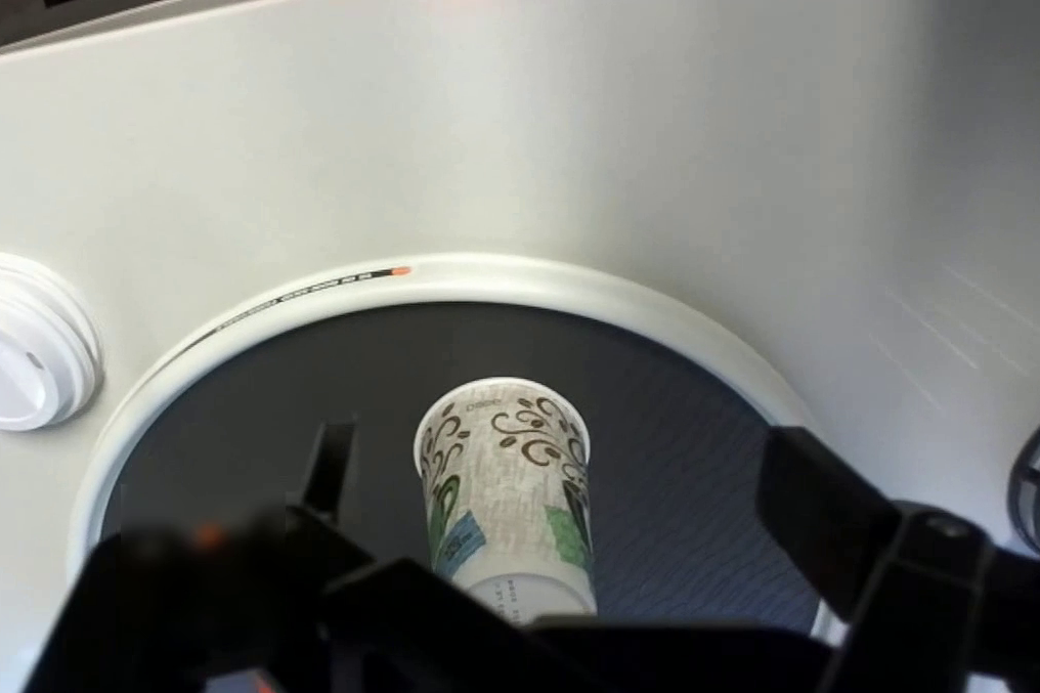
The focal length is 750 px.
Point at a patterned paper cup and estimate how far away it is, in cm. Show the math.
Position in the image: (504, 431)
Edges: (427, 504), (587, 497)
Size in the image = sqrt((587 - 427)^2 + (504 - 497)^2) = 160 px
Actual size: about 7.0 cm
Depth = focal length * actual size / size in the image = 750 * 7.0 / 160 = 32.8 cm
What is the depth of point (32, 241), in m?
0.363
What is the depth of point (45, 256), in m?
0.366
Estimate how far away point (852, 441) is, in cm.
39.7
